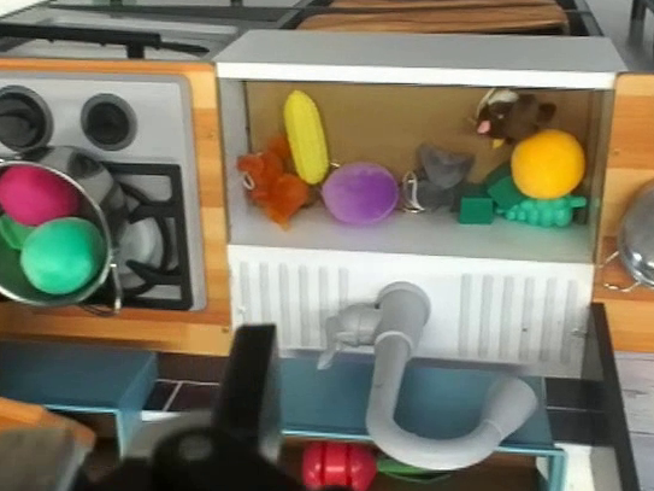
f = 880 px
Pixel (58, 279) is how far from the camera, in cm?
74.7 centimeters.
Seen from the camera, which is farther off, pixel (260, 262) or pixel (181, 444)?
Pixel (260, 262).
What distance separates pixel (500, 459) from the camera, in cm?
76.7 centimeters.
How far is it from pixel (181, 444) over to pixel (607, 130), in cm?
64.7 centimeters.
